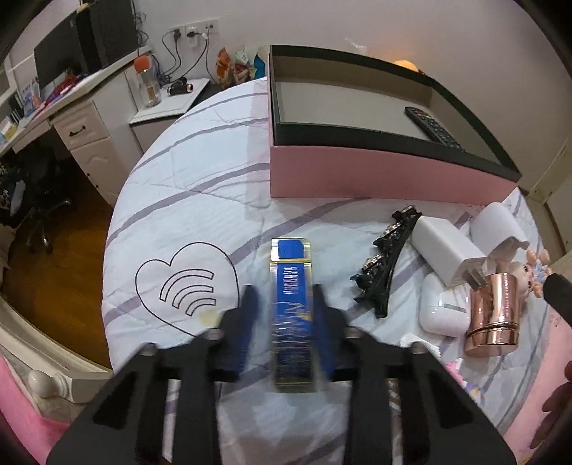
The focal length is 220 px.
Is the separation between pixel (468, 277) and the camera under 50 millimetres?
no
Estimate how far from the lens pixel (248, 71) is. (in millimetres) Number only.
800
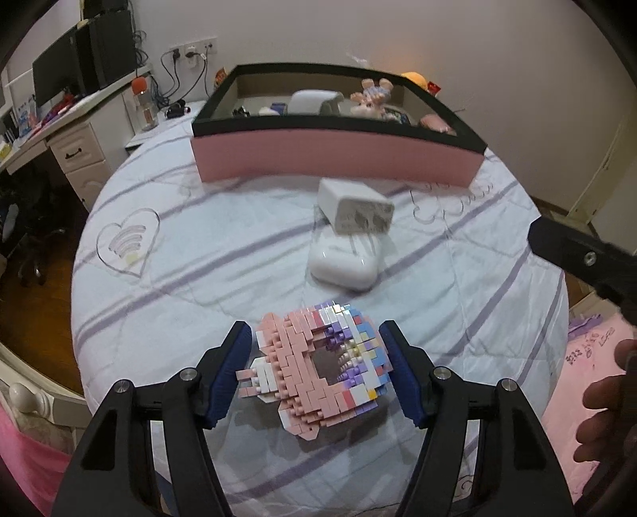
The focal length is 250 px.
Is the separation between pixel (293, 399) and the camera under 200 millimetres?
yes
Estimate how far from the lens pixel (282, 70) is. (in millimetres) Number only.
295
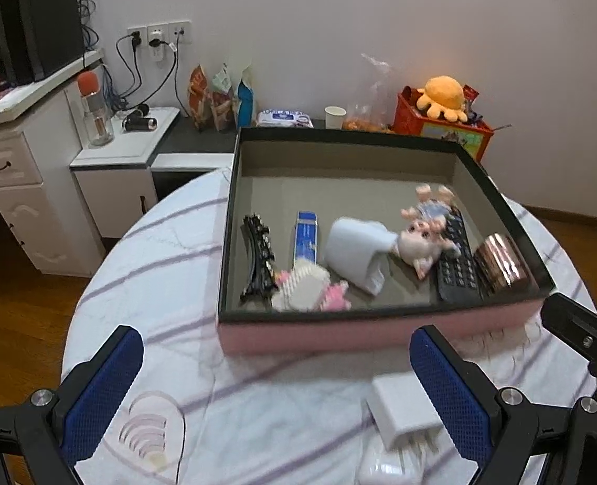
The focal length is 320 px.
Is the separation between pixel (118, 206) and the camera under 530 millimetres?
no
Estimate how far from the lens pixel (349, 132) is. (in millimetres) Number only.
359
